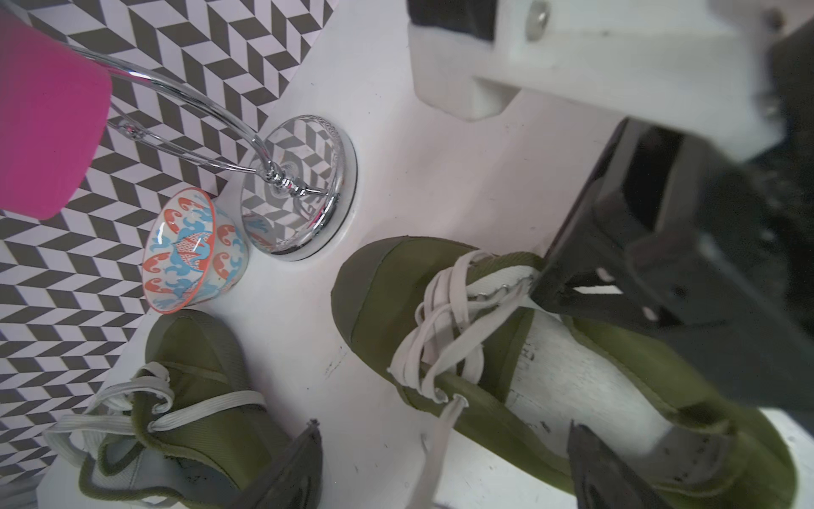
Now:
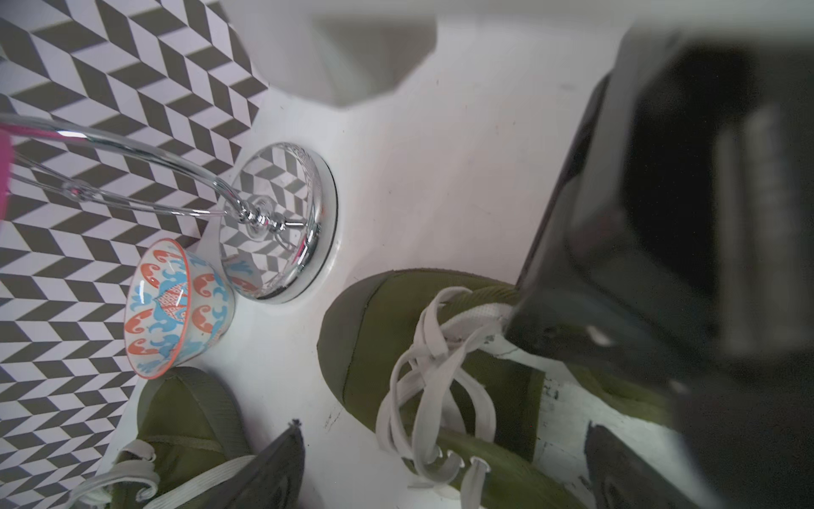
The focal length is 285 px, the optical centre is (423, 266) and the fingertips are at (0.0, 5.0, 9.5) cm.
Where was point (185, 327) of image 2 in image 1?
[205, 270]
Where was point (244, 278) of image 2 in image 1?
[260, 234]
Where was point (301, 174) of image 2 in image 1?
[320, 149]
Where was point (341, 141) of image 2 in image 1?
[366, 122]
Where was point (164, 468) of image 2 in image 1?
[176, 389]
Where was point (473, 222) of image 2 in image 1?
[477, 205]
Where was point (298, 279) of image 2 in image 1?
[312, 241]
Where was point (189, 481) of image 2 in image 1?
[200, 402]
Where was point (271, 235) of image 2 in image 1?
[291, 198]
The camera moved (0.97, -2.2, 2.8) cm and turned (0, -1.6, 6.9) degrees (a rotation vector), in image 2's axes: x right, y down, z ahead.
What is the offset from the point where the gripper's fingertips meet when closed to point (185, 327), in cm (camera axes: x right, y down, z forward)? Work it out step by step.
In image 1: (205, 270)
Lens distortion: small
With the camera's turn undone = (205, 270) rotated by (0, 1.6, -6.9) degrees = (219, 295)
Disparity in x = 219 − 185 = 34 px
Pixels from centre = 219 − 423 = -204 px
Depth = (focal length × move right − pixels from centre × move ahead) / disparity = (285 × 0.97 − (-204) × 2.8) / 34 = (276.45 − (-571.2)) / 34 = 847.65 / 34 = 24.9 cm
Right of the camera ≈ -21.0 cm
Down from the camera ≈ 5.0 cm
From the fingertips = (right, down, depth) − fingertips = (-21.0, 5.0, 24.9) − (0.0, 5.0, 9.5) = (-21.0, 0.0, 15.4) cm
Would closing now pinch that exact spot? no
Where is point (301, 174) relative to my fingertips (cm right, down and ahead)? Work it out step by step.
In image 1: (320, 149)
Lens distortion: small, but non-square pixels can throw off triangulation
Depth by eye ≈ 25.4 cm
Right of the camera ≈ -11.0 cm
Down from the camera ≈ -7.7 cm
From the fingertips = (right, down, depth) − fingertips = (-11.0, -7.7, 25.4) − (0.0, 5.0, 9.5) = (-11.0, -12.7, 15.9) cm
Would closing now pinch that exact spot? no
